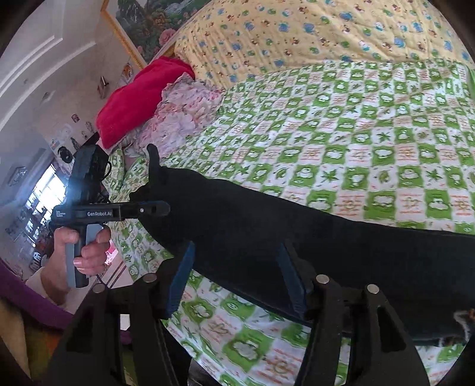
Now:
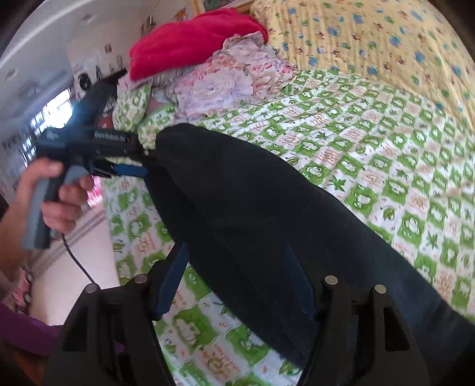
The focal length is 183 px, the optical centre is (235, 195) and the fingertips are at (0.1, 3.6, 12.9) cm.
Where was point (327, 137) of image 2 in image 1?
[242, 140]
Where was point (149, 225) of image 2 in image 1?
[155, 255]
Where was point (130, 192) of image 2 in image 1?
[135, 239]
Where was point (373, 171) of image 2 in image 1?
[272, 149]
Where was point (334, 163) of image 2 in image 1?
[243, 157]
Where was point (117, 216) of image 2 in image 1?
[130, 257]
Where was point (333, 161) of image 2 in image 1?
[243, 156]
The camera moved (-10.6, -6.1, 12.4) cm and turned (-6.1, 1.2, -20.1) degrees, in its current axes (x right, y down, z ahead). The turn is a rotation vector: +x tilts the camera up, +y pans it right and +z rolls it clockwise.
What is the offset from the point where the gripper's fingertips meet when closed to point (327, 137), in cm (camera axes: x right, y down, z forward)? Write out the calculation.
Match in image 1: (242, 140)
Lens distortion: too large to triangulate
Estimated depth ≈ 28.7 cm
Right of the camera ≈ 16.5 cm
Down from the camera ≈ -10.4 cm
From the fingertips = (right, down, depth) - fingertips = (16.5, -10.4, 28.7) - (0.1, 3.6, 12.9) = (16.4, -14.0, 15.8) cm
Between the fingers? no
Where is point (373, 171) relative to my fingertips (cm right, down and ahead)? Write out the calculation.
Match in image 1: (272, 149)
Lens distortion: too large to triangulate
Estimated depth ≈ 21.3 cm
Right of the camera ≈ 20.4 cm
Down from the camera ≈ -3.6 cm
From the fingertips = (right, down, depth) - fingertips = (20.4, -3.6, 21.3) - (0.1, 3.6, 12.9) = (20.3, -7.2, 8.4) cm
Between the fingers? no
